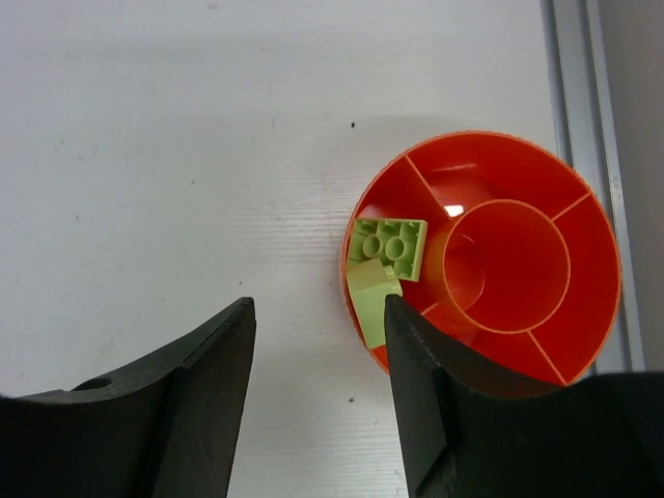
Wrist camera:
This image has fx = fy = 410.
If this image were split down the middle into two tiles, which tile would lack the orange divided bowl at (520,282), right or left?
left
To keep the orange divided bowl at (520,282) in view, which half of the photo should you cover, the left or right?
left
